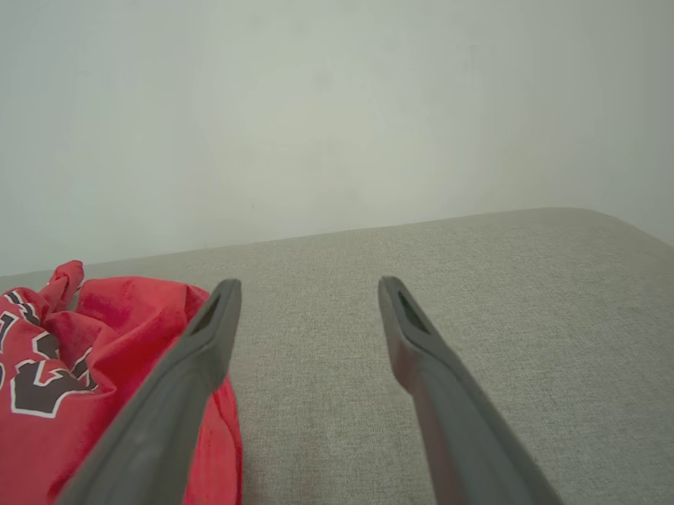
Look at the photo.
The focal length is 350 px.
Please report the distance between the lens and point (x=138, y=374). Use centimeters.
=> 20.8
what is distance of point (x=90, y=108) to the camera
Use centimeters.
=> 56.8
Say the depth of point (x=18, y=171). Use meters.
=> 0.607
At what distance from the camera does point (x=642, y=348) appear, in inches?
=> 8.7
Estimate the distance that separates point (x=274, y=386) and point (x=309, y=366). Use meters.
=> 0.029
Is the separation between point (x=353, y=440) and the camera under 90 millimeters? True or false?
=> false
